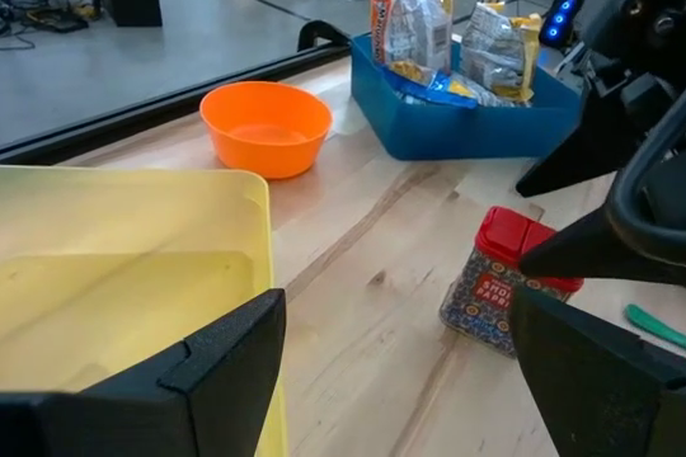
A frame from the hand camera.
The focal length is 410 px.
Prompt: In the camera view, which horizontal direction from the spice jar near column 499, row 291 is the gripper in?
Response: Left.

Prompt: moving the gripper right: does that increase its distance from the blue bin near column 461, row 121? (Y/N)
Response: N.

Prompt: Is the spice jar near column 499, row 291 supposed to come closer to the camera or go farther from the camera to get to the blue bin near column 461, row 121?
Response: Farther.

Prompt: Considering only vertical motion in the image, which direction moves the gripper away from the blue bin near column 461, row 121?
Response: Down.

